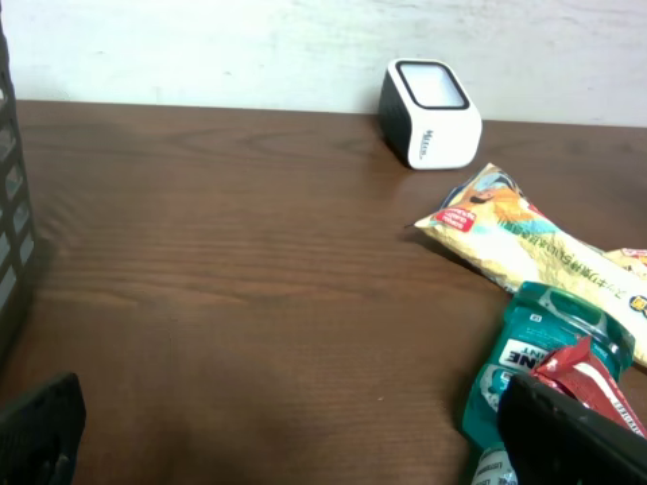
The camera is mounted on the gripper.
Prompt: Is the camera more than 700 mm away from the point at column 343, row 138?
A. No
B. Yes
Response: A

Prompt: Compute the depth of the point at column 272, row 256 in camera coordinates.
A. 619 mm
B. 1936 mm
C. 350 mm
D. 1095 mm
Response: C

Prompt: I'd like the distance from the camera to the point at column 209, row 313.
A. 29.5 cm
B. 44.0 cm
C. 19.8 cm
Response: A

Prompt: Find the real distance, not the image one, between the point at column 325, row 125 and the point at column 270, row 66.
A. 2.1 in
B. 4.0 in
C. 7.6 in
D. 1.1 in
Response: B

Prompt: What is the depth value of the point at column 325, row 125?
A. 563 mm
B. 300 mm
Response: A

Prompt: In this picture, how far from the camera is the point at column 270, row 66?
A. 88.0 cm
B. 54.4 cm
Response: B

